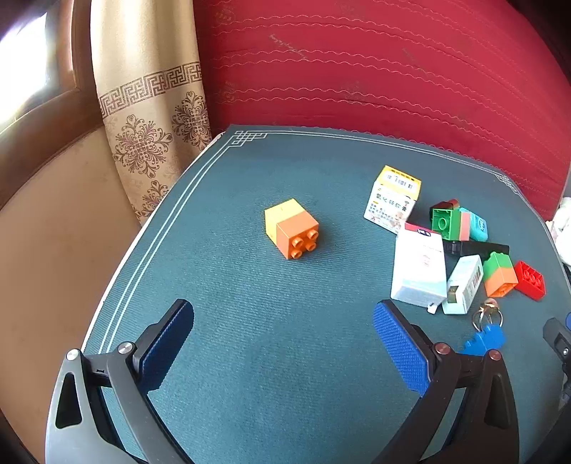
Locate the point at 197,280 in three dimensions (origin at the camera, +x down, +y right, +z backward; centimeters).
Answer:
(3.7, -7.7, -18.8)

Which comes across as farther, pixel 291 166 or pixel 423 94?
pixel 423 94

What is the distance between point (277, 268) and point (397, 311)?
0.389 feet

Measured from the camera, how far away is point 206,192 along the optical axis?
27.8cm

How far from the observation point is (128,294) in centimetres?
17.8

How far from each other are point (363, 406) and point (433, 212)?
0.699ft

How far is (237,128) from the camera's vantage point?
1.453ft

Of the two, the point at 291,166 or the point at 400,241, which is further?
the point at 291,166

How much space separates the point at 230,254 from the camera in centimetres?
20.7

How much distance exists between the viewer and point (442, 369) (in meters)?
0.05

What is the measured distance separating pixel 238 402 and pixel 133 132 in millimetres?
464

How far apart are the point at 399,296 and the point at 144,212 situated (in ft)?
1.74

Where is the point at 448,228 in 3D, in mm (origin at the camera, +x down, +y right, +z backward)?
(-12, 174, -182)

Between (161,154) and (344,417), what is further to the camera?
(161,154)

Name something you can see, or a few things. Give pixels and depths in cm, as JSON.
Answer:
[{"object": "teal mat", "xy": [250, 357], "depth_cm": 14.2}, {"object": "orange-and-yellow brick", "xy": [291, 228], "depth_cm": 18.1}, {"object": "patterned curtain", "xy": [150, 118], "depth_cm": 31.7}]

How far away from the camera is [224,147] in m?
0.38

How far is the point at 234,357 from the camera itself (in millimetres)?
142

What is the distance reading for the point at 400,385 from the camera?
0.12 m
